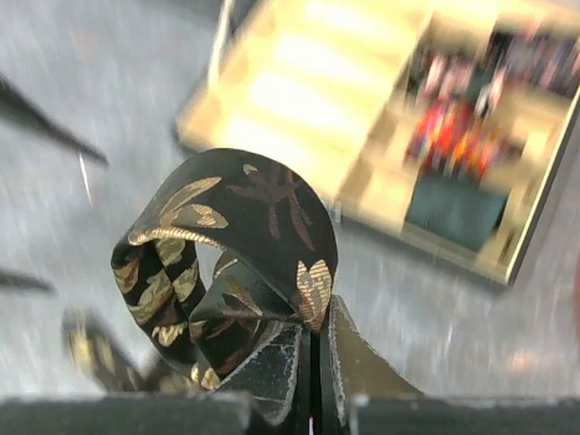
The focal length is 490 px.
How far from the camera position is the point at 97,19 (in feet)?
1.991

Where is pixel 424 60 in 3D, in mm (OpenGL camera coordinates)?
(128, 149, -460)

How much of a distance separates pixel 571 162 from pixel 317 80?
0.883 feet

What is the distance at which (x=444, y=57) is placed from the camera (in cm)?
43.9

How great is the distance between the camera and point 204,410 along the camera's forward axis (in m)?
0.034

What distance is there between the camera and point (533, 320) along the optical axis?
0.415m

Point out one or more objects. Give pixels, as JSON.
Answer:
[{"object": "tie", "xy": [230, 251]}]

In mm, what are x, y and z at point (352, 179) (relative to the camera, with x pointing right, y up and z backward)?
(60, 36, -462)

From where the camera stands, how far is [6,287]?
0.292 meters

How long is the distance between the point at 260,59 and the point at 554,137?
0.301m

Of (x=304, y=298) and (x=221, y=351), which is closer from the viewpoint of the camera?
(x=304, y=298)

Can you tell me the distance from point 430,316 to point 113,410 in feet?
1.390

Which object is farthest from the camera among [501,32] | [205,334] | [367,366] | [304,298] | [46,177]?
[46,177]

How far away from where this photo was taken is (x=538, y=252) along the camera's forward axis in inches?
17.17

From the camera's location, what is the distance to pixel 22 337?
1.532 ft

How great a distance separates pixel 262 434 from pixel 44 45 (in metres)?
0.667

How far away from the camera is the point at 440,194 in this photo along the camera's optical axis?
0.389m
